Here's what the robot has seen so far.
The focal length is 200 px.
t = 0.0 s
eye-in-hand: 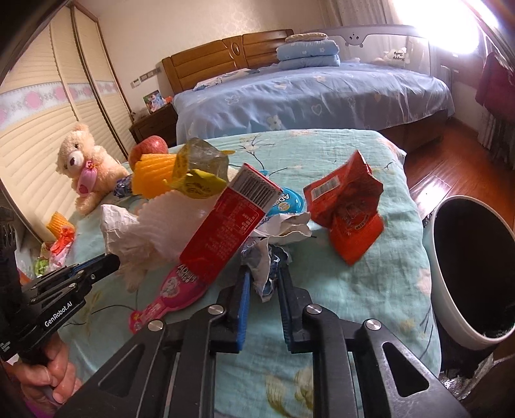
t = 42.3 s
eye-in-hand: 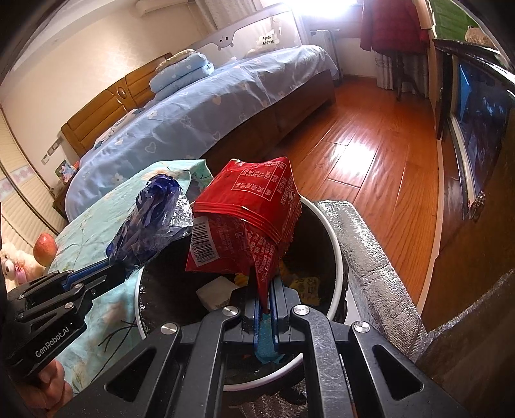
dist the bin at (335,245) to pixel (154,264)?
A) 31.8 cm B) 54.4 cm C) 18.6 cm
C) 18.6 cm
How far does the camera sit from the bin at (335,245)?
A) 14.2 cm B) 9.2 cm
A) 14.2 cm
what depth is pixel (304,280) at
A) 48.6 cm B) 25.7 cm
B) 25.7 cm
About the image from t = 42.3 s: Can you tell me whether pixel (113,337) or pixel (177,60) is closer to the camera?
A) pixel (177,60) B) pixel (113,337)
B) pixel (113,337)
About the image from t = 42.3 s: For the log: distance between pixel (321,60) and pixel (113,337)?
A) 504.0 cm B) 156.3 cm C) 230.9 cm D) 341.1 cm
B) 156.3 cm
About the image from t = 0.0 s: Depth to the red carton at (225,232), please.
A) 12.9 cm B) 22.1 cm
A) 12.9 cm
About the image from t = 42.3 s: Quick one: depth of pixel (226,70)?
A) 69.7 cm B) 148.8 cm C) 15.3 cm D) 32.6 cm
A) 69.7 cm
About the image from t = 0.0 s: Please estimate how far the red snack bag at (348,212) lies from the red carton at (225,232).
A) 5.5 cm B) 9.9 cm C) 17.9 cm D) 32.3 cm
B) 9.9 cm
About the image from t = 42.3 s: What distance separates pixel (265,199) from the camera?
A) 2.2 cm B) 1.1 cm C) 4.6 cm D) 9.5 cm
D) 9.5 cm
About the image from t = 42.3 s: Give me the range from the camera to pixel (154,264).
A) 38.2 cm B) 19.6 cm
B) 19.6 cm
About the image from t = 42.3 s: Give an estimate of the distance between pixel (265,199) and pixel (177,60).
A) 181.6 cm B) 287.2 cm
A) 181.6 cm
